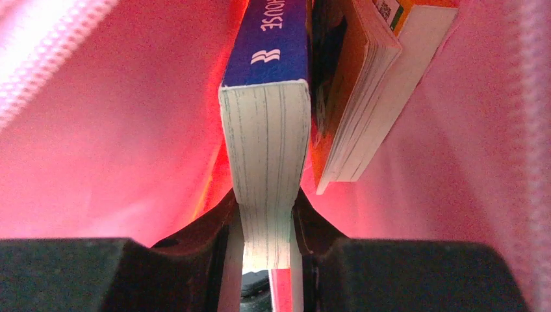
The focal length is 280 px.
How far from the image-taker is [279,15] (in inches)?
4.77

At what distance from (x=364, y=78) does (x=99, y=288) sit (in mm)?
109

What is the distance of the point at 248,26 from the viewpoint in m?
0.116

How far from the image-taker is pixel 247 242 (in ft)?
0.426

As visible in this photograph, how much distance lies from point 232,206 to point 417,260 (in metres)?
0.085

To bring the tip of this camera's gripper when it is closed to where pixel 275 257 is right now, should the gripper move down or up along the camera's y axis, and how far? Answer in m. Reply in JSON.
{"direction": "down", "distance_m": 0.033}

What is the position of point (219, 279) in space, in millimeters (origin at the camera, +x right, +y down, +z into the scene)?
(-17, 34, 77)

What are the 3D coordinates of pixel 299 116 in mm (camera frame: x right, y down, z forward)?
(6, -12, 87)

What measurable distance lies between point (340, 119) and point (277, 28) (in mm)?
50

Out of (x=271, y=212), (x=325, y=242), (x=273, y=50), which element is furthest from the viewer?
(x=271, y=212)

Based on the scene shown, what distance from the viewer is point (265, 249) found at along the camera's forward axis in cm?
13.6

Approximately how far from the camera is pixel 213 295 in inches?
2.80

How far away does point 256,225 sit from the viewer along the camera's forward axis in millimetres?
123

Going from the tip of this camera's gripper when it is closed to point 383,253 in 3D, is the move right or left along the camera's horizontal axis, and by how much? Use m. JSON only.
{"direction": "right", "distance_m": 0.018}

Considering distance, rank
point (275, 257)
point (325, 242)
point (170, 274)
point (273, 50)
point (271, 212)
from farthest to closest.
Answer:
point (275, 257), point (271, 212), point (273, 50), point (325, 242), point (170, 274)

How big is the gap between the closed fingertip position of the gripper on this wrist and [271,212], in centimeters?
3.2

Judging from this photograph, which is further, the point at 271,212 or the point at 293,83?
the point at 271,212

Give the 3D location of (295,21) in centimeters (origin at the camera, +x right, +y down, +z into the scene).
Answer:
(0.6, -5.4, 11.5)

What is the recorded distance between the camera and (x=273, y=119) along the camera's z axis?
0.288 ft

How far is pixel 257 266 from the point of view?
0.483ft

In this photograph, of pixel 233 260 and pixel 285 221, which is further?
pixel 285 221

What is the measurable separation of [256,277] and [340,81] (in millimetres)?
304

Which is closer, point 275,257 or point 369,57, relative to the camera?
point 369,57

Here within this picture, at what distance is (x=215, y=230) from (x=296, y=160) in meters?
0.036

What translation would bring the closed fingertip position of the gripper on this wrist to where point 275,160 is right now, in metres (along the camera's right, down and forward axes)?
(0.004, -0.017, -0.050)

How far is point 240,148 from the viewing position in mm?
95
